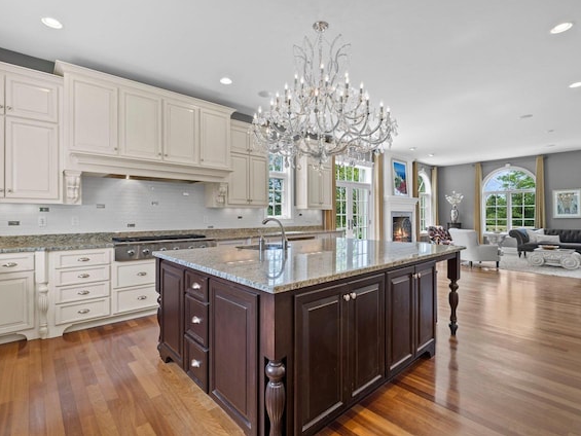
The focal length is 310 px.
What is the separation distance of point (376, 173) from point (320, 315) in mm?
6715

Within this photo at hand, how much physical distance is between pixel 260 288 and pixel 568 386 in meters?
2.38

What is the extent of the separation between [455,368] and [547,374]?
0.64 m

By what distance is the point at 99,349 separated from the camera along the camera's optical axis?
2840 millimetres

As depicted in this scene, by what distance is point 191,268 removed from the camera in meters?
2.10

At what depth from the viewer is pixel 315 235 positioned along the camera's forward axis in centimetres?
573

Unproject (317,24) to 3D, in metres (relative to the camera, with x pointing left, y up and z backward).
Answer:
(-0.23, 1.72, -2.77)

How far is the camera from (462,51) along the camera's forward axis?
3315mm

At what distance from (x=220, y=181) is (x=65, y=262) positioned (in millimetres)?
2081

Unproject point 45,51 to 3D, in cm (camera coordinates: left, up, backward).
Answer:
(255, 173, -322)

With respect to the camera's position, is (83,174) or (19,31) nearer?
(19,31)

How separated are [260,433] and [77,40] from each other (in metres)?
3.68

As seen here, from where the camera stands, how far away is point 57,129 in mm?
3234

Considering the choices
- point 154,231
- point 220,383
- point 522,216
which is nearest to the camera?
point 220,383

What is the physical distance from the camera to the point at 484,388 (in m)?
2.22

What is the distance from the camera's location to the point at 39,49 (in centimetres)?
318

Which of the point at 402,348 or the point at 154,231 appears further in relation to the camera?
the point at 154,231

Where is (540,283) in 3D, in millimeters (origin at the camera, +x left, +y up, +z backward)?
(-4278, -1119, -5433)

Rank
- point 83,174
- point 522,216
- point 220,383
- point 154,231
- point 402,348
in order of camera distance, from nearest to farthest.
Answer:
1. point 220,383
2. point 402,348
3. point 83,174
4. point 154,231
5. point 522,216

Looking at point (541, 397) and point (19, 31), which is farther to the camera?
point (19, 31)

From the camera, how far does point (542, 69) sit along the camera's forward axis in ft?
12.3

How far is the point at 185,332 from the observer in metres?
2.24

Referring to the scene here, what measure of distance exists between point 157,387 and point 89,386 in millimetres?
495
